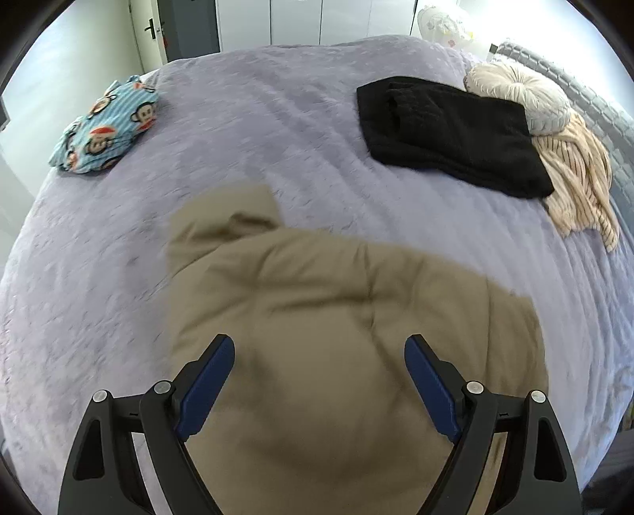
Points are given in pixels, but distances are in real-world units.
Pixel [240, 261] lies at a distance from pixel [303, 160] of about twenty-six centimetres.
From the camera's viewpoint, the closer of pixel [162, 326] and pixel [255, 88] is pixel [162, 326].
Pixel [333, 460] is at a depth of eleven centimetres.
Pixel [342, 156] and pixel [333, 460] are thirty-nine centimetres apart.
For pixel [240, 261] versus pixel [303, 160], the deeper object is pixel [303, 160].
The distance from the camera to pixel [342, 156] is thirty-six centimetres.
